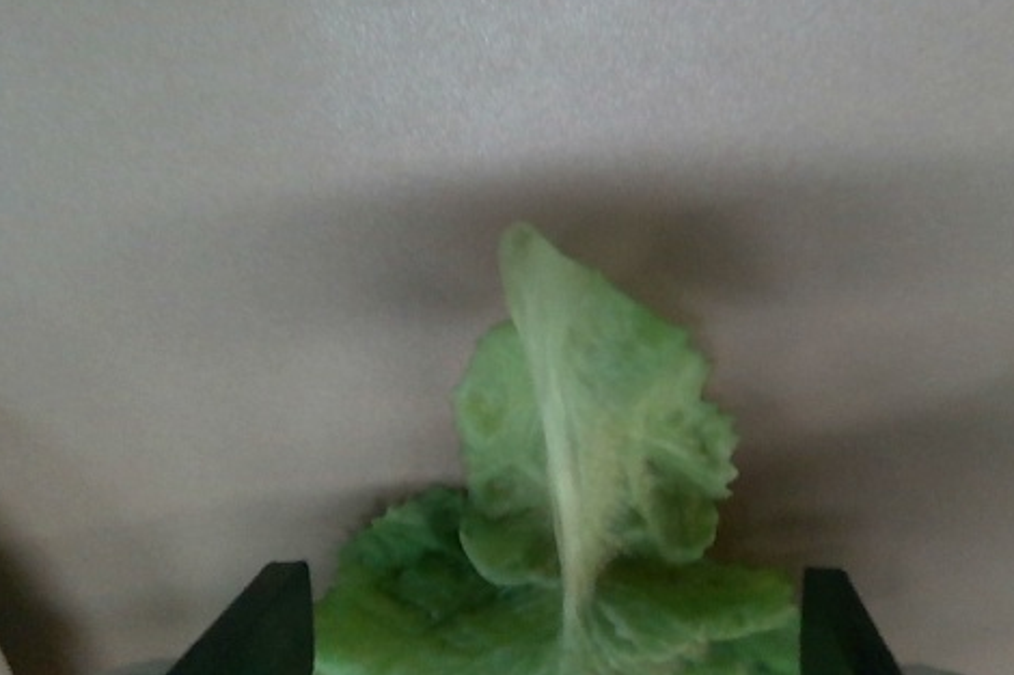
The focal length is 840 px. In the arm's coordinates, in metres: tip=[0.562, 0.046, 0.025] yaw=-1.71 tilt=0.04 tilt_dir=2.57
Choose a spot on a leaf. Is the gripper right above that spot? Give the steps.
Leaf: at (572, 607)
Going straight down, the gripper lands at: (568, 562)
Offset right in the picture: about 0.000 m
Offset up in the picture: about -0.010 m
Picture right, in the arm's axes = (cos(yaw), sin(yaw)) = (cos(-1.71), sin(-1.71)) = (-0.139, -0.990)
Picture up, in the arm's axes = (-sin(yaw), cos(yaw)) = (0.990, -0.139)
Move = offset right * picture right + offset up * picture up = 0.000 * (-0.139, -0.990) + (-0.010) * (0.990, -0.139) = (-0.010, 0.001) m
Goal = tip + move = (0.562, 0.046) + (-0.010, 0.001) = (0.552, 0.047) m
Length of the move = sqrt((-0.010)^2 + 0.001^2) = 0.010 m
Lined up (within 0.02 m)? 0.010 < 0.02, so yes
